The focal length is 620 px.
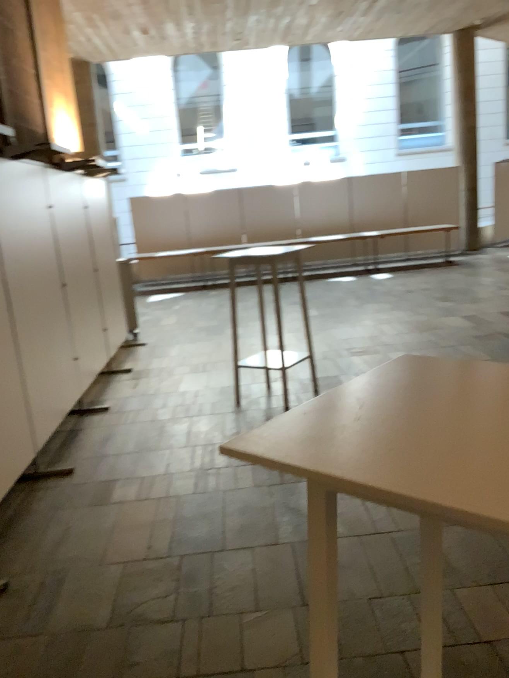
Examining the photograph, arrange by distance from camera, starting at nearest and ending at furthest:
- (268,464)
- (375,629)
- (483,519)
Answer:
(483,519) → (268,464) → (375,629)

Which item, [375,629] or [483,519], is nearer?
[483,519]

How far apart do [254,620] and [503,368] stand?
5.15 ft

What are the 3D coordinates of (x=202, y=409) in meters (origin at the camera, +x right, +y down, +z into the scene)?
(-0.40, 0.54, 4.75)

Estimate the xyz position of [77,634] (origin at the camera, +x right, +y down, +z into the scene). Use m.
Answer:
(-0.67, 1.12, 2.35)

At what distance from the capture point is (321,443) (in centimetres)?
93

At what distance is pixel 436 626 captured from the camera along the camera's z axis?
169cm

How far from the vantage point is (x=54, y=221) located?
195 inches

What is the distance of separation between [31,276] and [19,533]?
6.03 ft

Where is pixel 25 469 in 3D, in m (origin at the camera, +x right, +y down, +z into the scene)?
(-1.41, 0.81, 3.85)

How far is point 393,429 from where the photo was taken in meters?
0.95

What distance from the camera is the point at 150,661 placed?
2173 mm

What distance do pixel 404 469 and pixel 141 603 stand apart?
2017 mm

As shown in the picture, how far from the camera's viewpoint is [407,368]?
1255 mm

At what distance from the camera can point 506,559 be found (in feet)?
8.36

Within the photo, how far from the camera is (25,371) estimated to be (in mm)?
3947

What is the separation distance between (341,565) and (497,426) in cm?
186

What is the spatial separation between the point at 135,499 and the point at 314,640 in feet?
8.25

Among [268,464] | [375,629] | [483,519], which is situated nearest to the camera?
[483,519]

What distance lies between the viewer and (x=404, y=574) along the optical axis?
2.56 meters

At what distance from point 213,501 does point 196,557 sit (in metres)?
0.51
